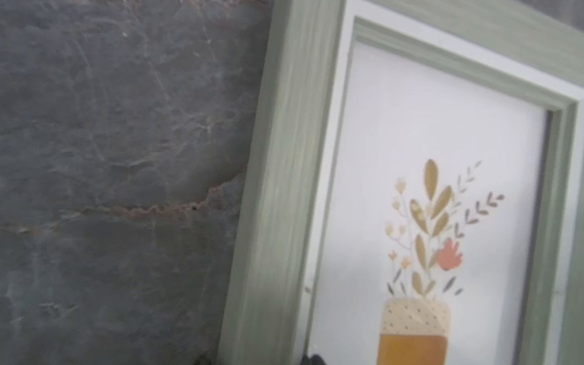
Query: The point at (358,173) vs the point at (65,260): how much deeper into the scene is the first?
a: 25 millimetres b: 54 millimetres
Result: a: 25 millimetres
Query: Where along the depth axis is the point at (174,148), counting from the camera?
a: 136 millimetres b: 91 millimetres
Result: b: 91 millimetres
Query: Say whether the point at (12,15) sits closer to the lens than the point at (557,51) does.
a: Yes b: No
Result: a: Yes
Query: Work out whether the point at (133,46) or the point at (452,116) is the more distant one.
a: the point at (452,116) b: the point at (133,46)
Result: a: the point at (452,116)
Query: So how far is the point at (452,116) from the point at (174,148)?
a: 391 millimetres b: 245 millimetres c: 97 millimetres d: 154 millimetres
Result: c: 97 millimetres
